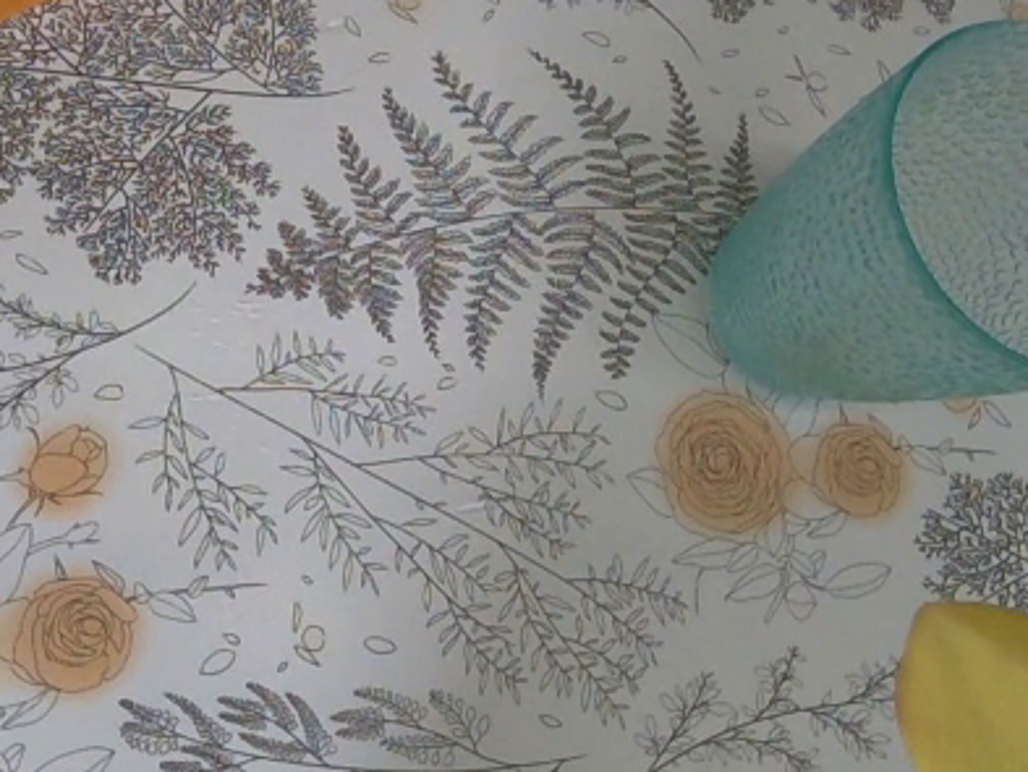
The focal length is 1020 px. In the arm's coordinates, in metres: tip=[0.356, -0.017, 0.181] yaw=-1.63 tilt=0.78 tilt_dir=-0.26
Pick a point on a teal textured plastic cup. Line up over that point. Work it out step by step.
Teal textured plastic cup: pixel (984, 236)
Where the gripper would land: (258, 637)
Gap right in the picture ≈ 0.171 m
Gap up in the picture ≈ 0.090 m
Picture right, in the arm's axes = (cos(yaw), sin(yaw)) = (cos(-1.63), sin(-1.63)) = (-0.059, -0.998)
Picture up, in the arm's axes = (-sin(yaw), cos(yaw)) = (0.998, -0.059)
Move = gap right × picture right + gap up × picture up = 0.171 × (-0.059, -0.998) + 0.090 × (0.998, -0.059) = (0.080, -0.176) m
New position = tip + move = (0.356, -0.017) + (0.080, -0.176) = (0.436, -0.193) m
Distance to move = √(0.080² + (-0.176)²) = 0.193 m
Lined up before the move (within 0.02 m)? 0.193 ≥ 0.02, so no
